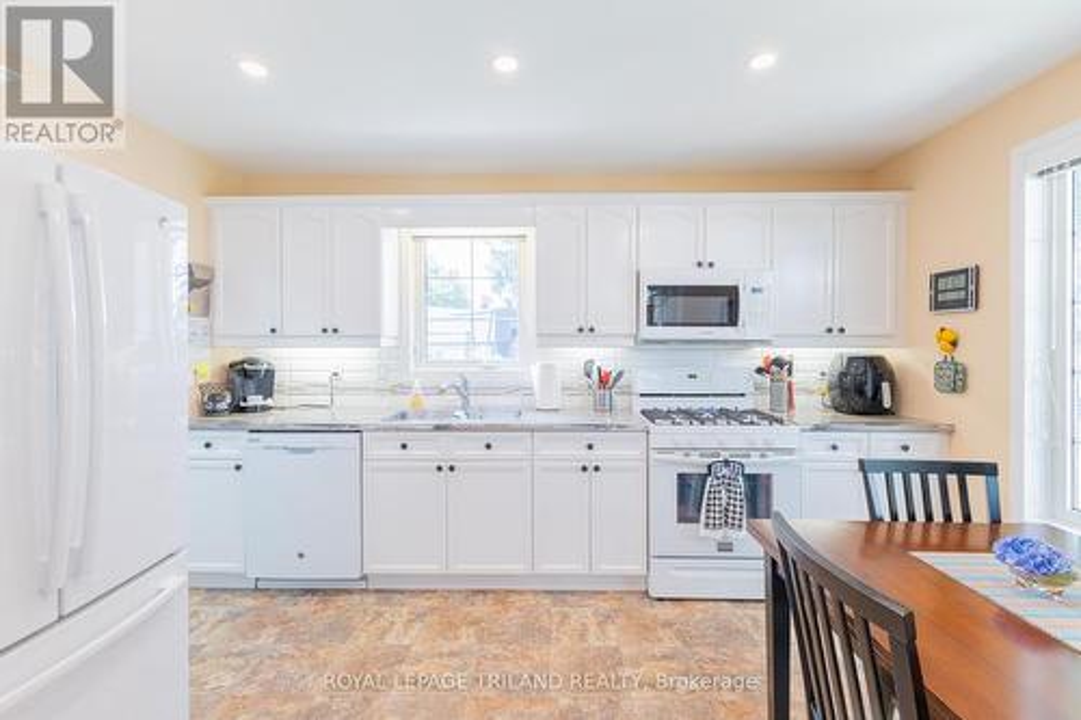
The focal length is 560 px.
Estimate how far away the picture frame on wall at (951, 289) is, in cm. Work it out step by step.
Endpoints: (929, 288), (979, 288)
Real span ≈ 25.9 cm
Span in the image = 979 − 929 = 50 px
Distance from the camera = focal length × real span / span in the image = 560 × 25.9 / 50 = 290.1 cm
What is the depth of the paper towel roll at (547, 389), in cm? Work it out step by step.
Endpoints: (545, 361), (548, 410)
Real span ≈ 30.7 cm
Span in the image = √((548 − 545)² + (410 − 361)²) = 49 px
Distance from the camera = focal length × real span / span in the image = 560 × 30.7 / 49 = 350.9 cm
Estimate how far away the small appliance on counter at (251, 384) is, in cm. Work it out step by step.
Endpoints: (251, 356), (251, 412)
Real span ≈ 34.7 cm
Span in the image = 412 − 356 = 56 px
Distance from the camera = focal length × real span / span in the image = 560 × 34.7 / 56 = 347.0 cm
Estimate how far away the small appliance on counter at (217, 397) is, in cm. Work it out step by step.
Endpoints: (199, 399), (232, 399)
Real span ≈ 19.8 cm
Span in the image = 232 − 199 = 33 px
Distance from the camera = focal length × real span / span in the image = 560 × 19.8 / 33 = 336.0 cm
